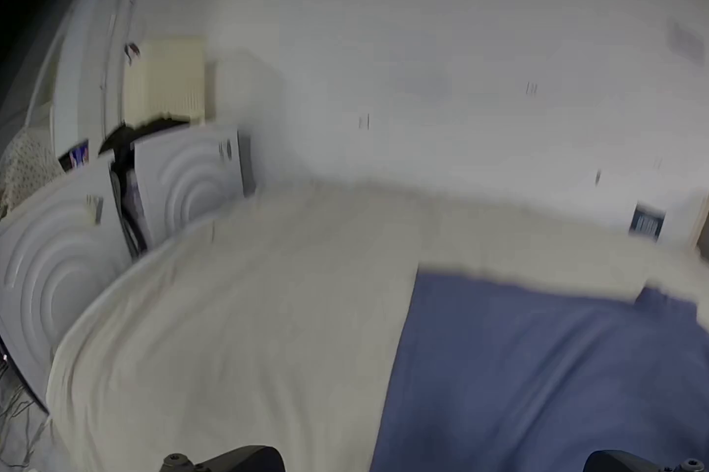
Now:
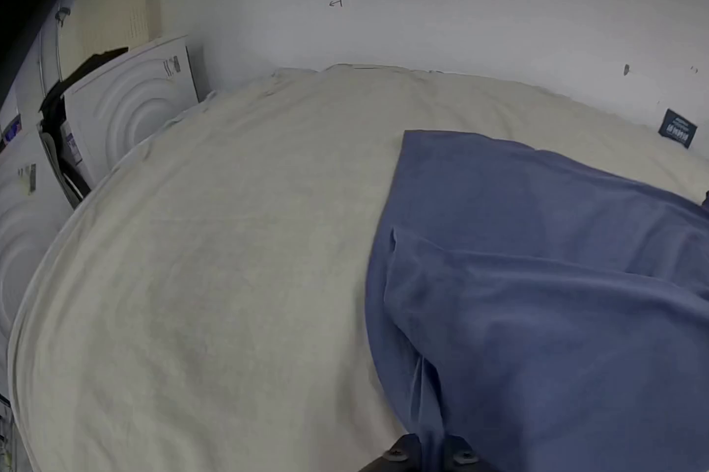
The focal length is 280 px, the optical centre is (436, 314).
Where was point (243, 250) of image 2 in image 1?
[326, 337]
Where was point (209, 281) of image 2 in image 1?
[305, 351]
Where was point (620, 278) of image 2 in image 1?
[540, 360]
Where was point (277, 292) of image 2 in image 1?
[350, 362]
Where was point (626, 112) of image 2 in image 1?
[600, 216]
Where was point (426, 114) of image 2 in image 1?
[432, 249]
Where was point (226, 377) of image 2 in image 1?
[323, 399]
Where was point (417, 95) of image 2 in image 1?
[426, 228]
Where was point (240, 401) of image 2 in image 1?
[331, 410]
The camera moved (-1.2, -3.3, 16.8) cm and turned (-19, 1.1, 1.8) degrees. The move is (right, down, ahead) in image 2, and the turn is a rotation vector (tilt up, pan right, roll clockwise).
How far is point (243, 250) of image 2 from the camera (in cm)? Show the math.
Match in image 1: (326, 337)
Lens distortion: too large to triangulate
Estimated depth ≈ 16.8 cm
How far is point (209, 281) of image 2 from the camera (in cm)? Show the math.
Match in image 1: (305, 351)
Lens distortion: too large to triangulate
Estimated depth ≈ 15.2 cm
